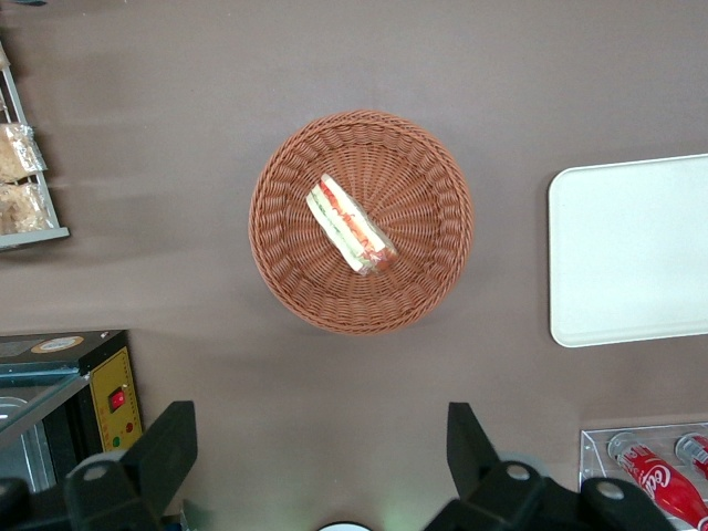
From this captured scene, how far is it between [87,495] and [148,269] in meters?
0.585

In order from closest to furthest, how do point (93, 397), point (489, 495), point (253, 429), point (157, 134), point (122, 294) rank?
point (489, 495)
point (93, 397)
point (157, 134)
point (122, 294)
point (253, 429)

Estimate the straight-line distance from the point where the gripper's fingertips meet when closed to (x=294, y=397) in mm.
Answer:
531

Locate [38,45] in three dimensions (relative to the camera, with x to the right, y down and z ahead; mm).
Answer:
(-421, -297, 565)

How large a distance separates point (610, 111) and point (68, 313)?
2.728ft

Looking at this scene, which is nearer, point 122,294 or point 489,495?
point 489,495

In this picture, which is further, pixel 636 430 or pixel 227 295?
pixel 636 430

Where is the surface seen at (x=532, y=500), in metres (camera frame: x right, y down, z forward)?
(0.039, 0.051, 0.095)

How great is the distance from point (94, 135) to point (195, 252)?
20.8 cm

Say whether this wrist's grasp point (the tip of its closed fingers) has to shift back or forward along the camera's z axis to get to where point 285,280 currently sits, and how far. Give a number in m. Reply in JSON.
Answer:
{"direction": "forward", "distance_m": 0.428}

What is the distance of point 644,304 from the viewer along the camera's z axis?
2.089ft

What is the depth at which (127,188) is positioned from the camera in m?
0.603

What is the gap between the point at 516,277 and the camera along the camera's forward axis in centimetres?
62.9

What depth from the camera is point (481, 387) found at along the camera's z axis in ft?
2.181

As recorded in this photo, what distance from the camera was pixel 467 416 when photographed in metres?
0.133

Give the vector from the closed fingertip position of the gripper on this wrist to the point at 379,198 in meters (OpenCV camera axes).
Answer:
(0.044, -0.152, 0.428)

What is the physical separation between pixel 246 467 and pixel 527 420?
45.6 cm

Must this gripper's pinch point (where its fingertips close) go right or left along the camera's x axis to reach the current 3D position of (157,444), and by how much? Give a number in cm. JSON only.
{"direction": "left", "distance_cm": 4.4}

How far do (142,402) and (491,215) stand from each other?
60.3 centimetres

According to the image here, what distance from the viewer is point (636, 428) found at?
0.679 metres

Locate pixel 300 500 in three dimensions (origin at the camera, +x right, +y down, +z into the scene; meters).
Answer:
(-0.094, 0.378, 0.704)

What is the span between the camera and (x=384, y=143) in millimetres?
568

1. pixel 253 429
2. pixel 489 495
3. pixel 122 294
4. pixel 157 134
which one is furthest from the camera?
pixel 253 429

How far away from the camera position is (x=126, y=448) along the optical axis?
621 mm

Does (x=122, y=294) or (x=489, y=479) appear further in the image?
(x=122, y=294)

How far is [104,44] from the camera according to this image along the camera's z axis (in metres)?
0.565

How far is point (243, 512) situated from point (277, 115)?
0.631 m
